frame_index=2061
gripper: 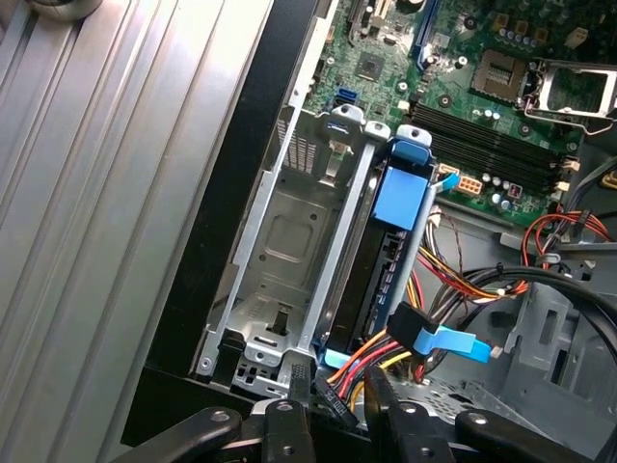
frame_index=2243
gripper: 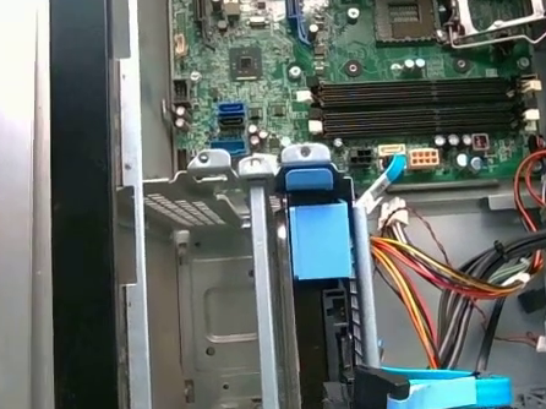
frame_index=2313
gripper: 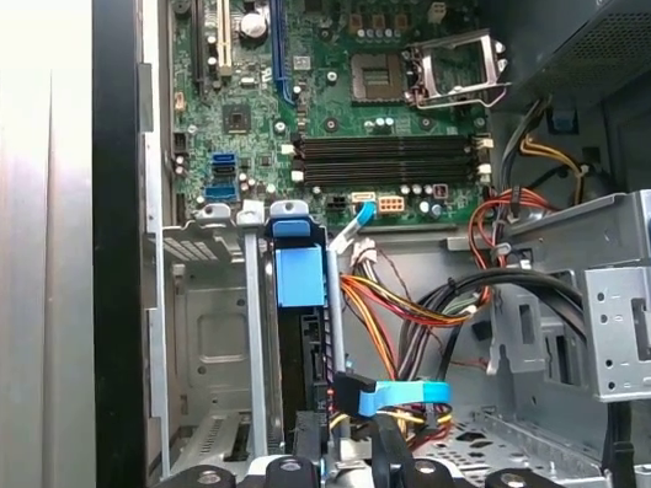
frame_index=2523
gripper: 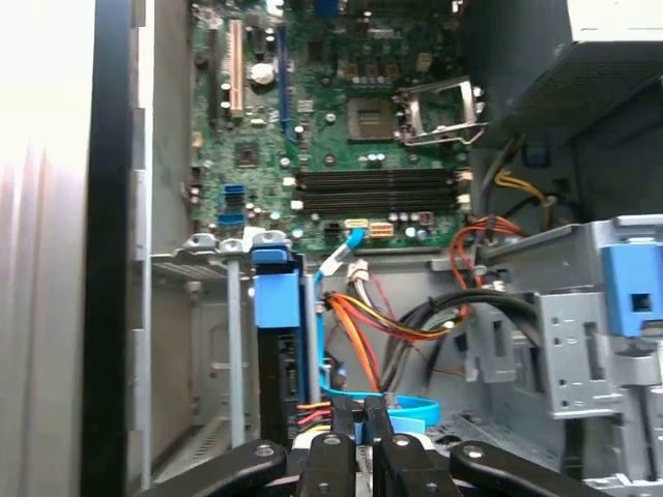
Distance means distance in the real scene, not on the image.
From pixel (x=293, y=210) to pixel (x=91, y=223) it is 18 cm.
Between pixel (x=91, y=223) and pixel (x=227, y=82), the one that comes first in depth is pixel (x=91, y=223).
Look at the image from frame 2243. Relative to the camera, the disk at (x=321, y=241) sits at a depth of 17 cm.
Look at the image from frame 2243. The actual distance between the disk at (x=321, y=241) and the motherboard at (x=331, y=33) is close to 21 cm.
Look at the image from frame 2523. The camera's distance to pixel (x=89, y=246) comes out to 18 cm.
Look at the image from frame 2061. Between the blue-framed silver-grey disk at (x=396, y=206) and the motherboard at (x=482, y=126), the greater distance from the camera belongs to the motherboard.
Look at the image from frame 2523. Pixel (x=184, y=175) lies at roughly 34 cm from the camera.
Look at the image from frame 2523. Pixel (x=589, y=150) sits 36 cm from the camera.
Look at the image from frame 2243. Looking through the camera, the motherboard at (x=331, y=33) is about 33 cm away.
